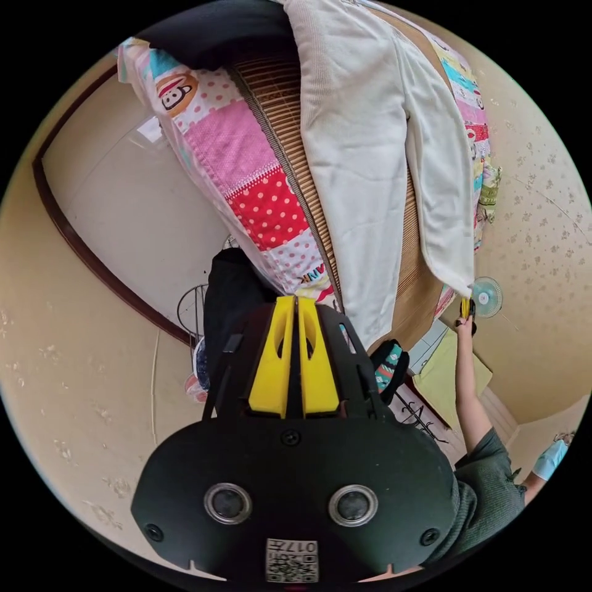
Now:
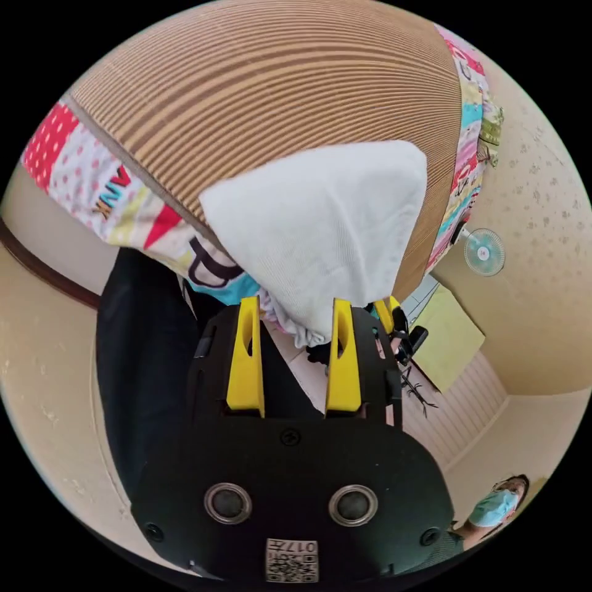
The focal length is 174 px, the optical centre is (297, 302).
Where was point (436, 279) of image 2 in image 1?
[445, 324]
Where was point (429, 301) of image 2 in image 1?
[439, 344]
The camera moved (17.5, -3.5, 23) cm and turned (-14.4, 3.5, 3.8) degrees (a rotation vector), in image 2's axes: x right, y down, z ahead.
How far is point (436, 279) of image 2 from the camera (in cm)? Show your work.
Match in image 1: (445, 324)
Lens distortion: too large to triangulate
Estimated depth: about 181.2 cm
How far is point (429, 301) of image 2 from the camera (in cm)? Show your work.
Match in image 1: (439, 344)
Lens distortion: too large to triangulate
Estimated depth: about 178.4 cm
